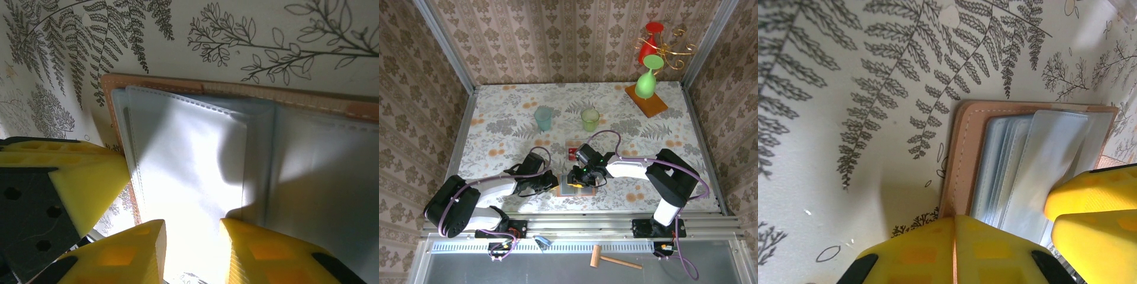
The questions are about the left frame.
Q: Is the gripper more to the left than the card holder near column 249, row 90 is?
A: yes
